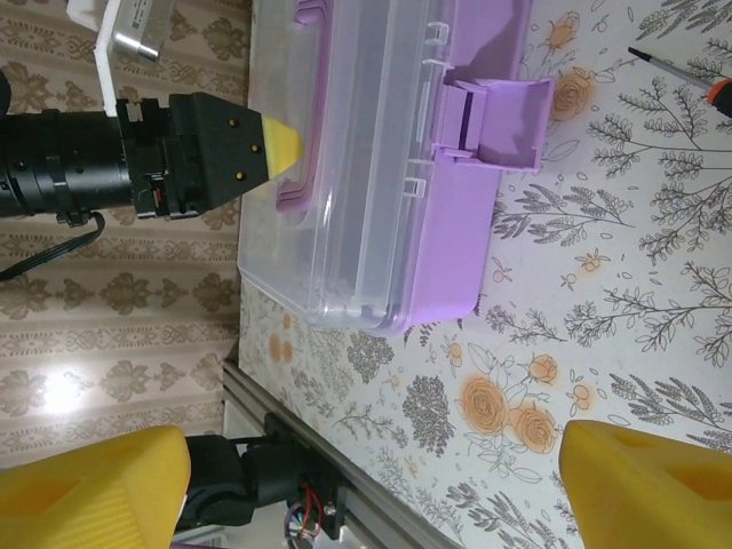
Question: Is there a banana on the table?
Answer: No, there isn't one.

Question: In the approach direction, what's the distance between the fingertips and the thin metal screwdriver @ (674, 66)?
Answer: About 16.2 cm.

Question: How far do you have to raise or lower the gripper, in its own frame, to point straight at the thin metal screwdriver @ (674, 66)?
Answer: Up: 7.2 cm.

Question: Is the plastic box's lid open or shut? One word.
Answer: Shut

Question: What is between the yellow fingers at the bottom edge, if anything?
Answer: The fingers at the bottom edge are spread apart and hold nothing.

